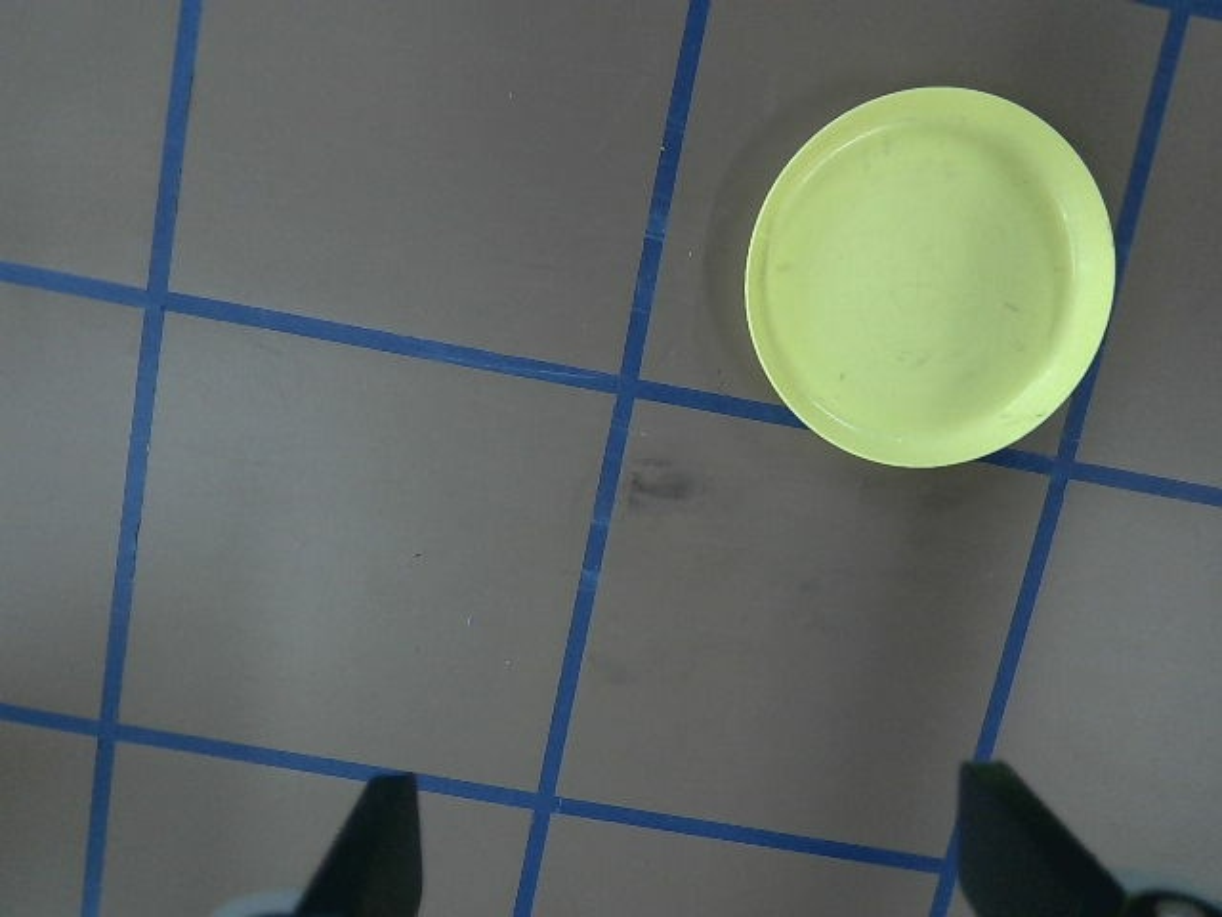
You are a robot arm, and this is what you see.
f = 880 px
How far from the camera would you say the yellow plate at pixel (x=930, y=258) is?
45.0 cm.

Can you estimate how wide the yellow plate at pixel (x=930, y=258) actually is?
18.4 cm.

